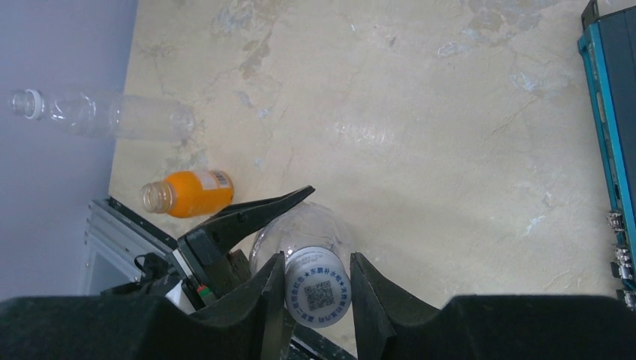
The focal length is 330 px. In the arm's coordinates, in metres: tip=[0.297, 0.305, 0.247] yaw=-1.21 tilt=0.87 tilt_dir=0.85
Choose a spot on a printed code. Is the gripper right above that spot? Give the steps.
Printed code: at (319, 292)
Spot straight below the gripper: (318, 264)
Gap right in the image ≈ 0.009 m
Gap up in the image ≈ -0.008 m
Image right, in the arm's axes = (cos(yaw), sin(yaw)) = (cos(-1.21), sin(-1.21)) = (0.353, -0.936)
Image up, in the arm's axes = (-sin(yaw), cos(yaw)) = (0.936, 0.353)
Move = gap right × image right + gap up × image up = 0.009 × (0.353, -0.936) + (-0.008) × (0.936, 0.353) = (-0.004, -0.011) m
New position = tip + move = (0.297, 0.305) + (-0.004, -0.011) = (0.293, 0.294) m
Length of the move = √((-0.004)² + (-0.011)²) = 0.012 m
Lined up (within 0.02 m)? 0.012 < 0.02, so yes
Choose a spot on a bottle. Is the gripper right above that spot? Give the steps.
Bottle: at (193, 193)
Spot straight below the gripper: (318, 264)
Gap right in the image ≈ -0.275 m
Gap up in the image ≈ 0.027 m
Image right, in the arm's axes = (cos(yaw), sin(yaw)) = (cos(-1.21), sin(-1.21)) = (0.353, -0.936)
Image up, in the arm's axes = (-sin(yaw), cos(yaw)) = (0.936, 0.353)
Move = gap right × image right + gap up × image up = -0.275 × (0.353, -0.936) + 0.027 × (0.936, 0.353) = (-0.072, 0.267) m
New position = tip + move = (0.297, 0.305) + (-0.072, 0.267) = (0.225, 0.572) m
Length of the move = √((-0.072)² + 0.267²) = 0.277 m
Lined up (within 0.02 m)? 0.277 ≥ 0.02, so no
